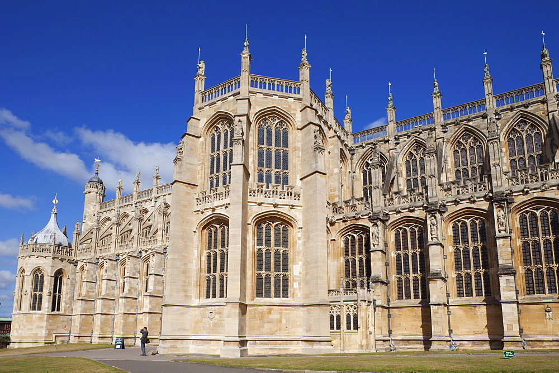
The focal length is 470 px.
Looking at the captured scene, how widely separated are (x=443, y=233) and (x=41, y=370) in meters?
23.0

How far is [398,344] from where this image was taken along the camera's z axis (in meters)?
29.3

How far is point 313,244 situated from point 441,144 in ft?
47.0

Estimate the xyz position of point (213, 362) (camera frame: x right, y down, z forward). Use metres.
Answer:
(-2.87, 7.64, 20.42)

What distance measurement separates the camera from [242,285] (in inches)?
1061

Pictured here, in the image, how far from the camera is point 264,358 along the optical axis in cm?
2342

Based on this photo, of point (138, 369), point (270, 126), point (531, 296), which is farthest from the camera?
point (270, 126)

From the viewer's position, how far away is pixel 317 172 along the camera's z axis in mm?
29469

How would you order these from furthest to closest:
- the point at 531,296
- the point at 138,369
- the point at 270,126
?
1. the point at 270,126
2. the point at 531,296
3. the point at 138,369

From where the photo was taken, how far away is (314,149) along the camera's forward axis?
29953mm

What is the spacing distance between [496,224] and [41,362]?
24.5m

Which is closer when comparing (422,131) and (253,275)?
(253,275)

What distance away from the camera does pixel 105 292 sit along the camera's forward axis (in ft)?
154

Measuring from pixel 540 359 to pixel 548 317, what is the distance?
30.4 feet

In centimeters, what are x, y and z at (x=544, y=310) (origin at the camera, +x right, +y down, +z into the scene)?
(1426, 666, 2534)

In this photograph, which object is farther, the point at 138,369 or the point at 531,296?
the point at 531,296

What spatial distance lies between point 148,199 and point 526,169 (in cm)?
4036

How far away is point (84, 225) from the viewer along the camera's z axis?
6072cm

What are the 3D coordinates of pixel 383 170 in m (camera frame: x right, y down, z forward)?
(8.58, -1.36, 38.78)

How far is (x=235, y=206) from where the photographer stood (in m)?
27.8

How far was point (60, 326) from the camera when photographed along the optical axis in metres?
51.3

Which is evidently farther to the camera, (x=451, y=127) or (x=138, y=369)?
(x=451, y=127)

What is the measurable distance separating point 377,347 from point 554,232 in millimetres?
12067
